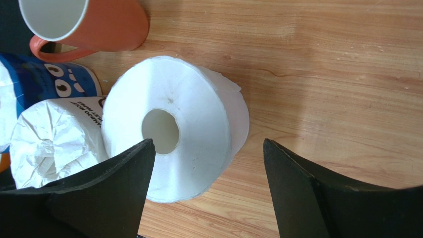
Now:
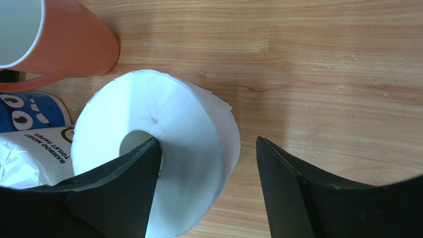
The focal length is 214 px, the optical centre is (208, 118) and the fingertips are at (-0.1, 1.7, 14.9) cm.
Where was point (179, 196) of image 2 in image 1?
[193, 164]
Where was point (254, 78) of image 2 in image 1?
[277, 63]
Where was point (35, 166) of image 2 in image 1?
[81, 129]
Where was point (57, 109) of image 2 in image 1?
[89, 80]
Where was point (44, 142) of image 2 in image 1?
[86, 109]
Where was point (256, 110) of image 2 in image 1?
[276, 94]
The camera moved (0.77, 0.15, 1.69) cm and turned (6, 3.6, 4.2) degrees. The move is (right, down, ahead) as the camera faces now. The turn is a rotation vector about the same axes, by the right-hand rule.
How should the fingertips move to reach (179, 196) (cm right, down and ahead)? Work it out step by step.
Same point in image 1: (193, 164)
Lens distortion: small
Without the rotation = (193, 164) rotated by (-6, -3.6, -4.2) degrees = (183, 190)
Shift in y = 190 - 196 = -6 px, too small to triangulate
Estimated depth ≈ 13.5 cm
Right of the camera = (x - centre x) * depth / focal length = (179 - 208) * 13.5 / 214 = -1.8 cm
Down from the camera = (y - centre y) * depth / focal length = (196 - 118) * 13.5 / 214 = 4.9 cm
Offset = (right, down, depth) - fingertips = (-1.8, 4.9, 13.5) - (-0.1, 1.7, 14.9) = (-1.7, 3.2, -1.4) cm
If I closed now, would that point be between the fingertips? maybe
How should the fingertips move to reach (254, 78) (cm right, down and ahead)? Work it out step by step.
Same point in image 1: (277, 63)
Lens distortion: small
Without the rotation = (277, 63) rotated by (-6, -3.6, -4.2) degrees = (258, 83)
Shift in y = 83 - 78 = 5 px, too small to triangulate
Estimated depth ≈ 21.9 cm
Right of the camera = (x - centre x) * depth / focal length = (254 - 208) * 21.9 / 214 = 4.7 cm
Down from the camera = (y - centre y) * depth / focal length = (78 - 118) * 21.9 / 214 = -4.1 cm
Offset = (right, down, depth) - fingertips = (4.7, -4.1, 21.9) - (-0.1, 1.7, 14.9) = (4.8, -5.8, 7.0) cm
If I closed now, would that point be between the fingertips? no
